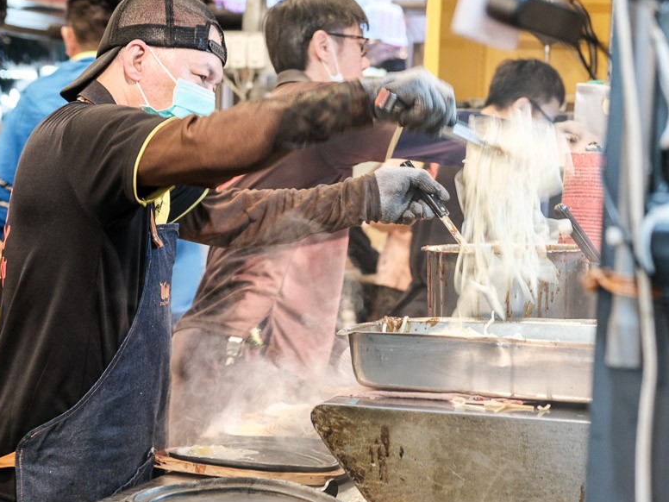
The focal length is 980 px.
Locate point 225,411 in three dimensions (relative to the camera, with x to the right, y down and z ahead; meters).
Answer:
(-0.35, 0.51, 3.10)

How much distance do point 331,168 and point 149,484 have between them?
1666 mm

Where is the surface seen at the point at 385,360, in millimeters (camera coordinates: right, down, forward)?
(113, 244, 2178)

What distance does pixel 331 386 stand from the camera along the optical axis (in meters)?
3.33

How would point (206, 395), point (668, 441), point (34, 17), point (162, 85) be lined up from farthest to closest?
1. point (34, 17)
2. point (206, 395)
3. point (162, 85)
4. point (668, 441)

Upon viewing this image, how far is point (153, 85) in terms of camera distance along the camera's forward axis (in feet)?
8.17

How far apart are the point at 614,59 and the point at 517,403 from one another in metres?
1.04

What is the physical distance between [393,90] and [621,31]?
25.7 inches

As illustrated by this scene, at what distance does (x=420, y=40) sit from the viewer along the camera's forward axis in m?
10.4

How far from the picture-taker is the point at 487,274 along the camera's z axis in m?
2.63

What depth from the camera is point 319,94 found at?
1766 mm

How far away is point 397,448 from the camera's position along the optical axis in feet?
6.57

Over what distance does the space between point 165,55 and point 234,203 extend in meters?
0.62

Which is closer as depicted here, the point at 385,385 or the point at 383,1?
the point at 385,385

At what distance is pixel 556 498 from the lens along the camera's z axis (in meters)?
1.92

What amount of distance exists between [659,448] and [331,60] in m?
2.67

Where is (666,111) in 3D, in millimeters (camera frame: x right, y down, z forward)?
(401, -168, 1195)

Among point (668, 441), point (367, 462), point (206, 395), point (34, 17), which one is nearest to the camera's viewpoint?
point (668, 441)

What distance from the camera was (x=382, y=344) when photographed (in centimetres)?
218

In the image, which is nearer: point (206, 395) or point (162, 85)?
point (162, 85)

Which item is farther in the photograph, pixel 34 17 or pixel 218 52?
pixel 34 17

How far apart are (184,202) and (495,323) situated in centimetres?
91

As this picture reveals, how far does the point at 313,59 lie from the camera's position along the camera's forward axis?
3671mm
